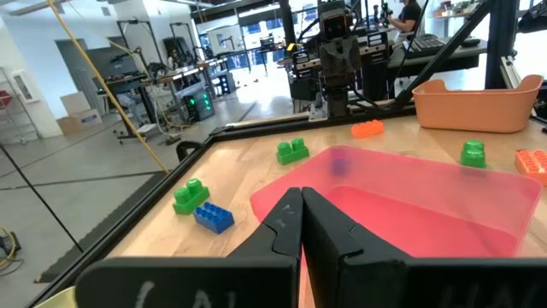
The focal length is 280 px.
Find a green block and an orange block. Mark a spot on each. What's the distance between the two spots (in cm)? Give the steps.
Green block: at (191, 196), depth ≈ 47.8 cm
Orange block: at (363, 129), depth ≈ 62.4 cm
Offset in the image plane ≈ 36.8 cm
Depth offset = 62.4 - 47.8 = 14.6 cm
Distance = √(offset in the image plane² + depth offset²) = √(36.8² + 14.6²) = 39.6 cm
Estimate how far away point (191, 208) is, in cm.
47.3
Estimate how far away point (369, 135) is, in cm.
62.7
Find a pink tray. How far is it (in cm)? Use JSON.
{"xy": [447, 210], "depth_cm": 34.0}
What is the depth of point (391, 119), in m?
0.691
